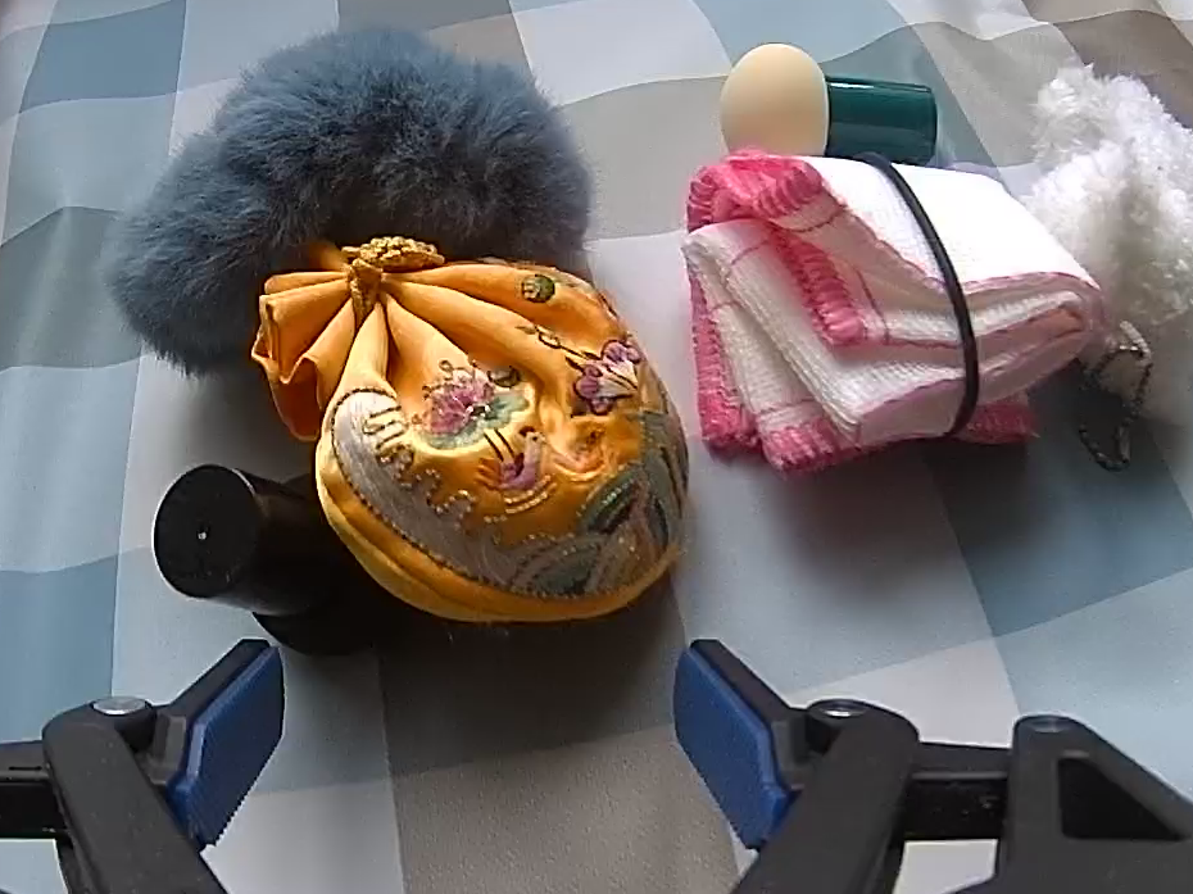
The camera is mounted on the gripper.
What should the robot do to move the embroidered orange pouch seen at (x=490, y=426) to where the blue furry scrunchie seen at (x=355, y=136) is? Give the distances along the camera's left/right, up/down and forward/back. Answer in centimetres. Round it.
Left 3 centimetres, then up 6 centimetres, then forward 2 centimetres
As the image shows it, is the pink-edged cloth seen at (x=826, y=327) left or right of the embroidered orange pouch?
Right
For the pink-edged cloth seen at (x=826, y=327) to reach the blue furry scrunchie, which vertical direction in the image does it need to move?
Up
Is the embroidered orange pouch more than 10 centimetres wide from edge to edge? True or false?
False
